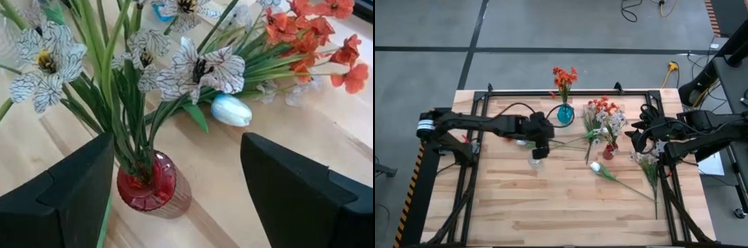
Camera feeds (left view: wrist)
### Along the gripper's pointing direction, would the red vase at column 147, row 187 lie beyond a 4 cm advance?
Yes

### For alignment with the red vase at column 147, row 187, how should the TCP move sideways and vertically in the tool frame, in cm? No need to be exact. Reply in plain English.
To center the red vase at column 147, row 187 on the tool axis, the gripper moves 2 cm to the left and 9 cm down.

